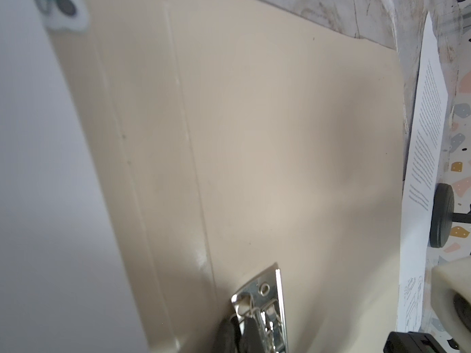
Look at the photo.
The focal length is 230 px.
Given the paper at [431, 101], is the metal clip at [257, 302] left or right of it in the image?
(A) right
(B) left
=> B
Judging by the image, which way, down or up, should the metal clip at [257, 302] go to reach the paper at [431, 101]?
(A) down
(B) up
=> B
If the gripper picked up the metal clip at [257, 302], would it bring it closer to the camera or farther from the camera to place it at the paper at [431, 101]?
(A) closer
(B) farther
=> B
